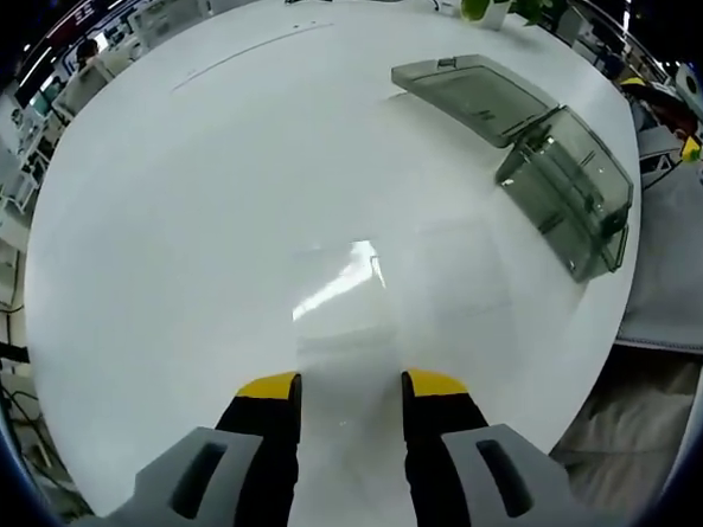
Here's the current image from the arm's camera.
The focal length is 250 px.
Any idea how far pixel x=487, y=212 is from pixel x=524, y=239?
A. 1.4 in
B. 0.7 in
A. 1.4 in
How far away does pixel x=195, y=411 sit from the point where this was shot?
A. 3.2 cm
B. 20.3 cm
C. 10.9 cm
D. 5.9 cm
C. 10.9 cm
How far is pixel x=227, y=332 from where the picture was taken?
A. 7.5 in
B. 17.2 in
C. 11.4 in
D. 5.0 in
D. 5.0 in
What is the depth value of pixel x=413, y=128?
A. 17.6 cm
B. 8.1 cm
A. 17.6 cm
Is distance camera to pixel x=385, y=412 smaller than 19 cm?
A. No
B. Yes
B. Yes
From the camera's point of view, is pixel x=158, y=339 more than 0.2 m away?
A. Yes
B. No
B. No
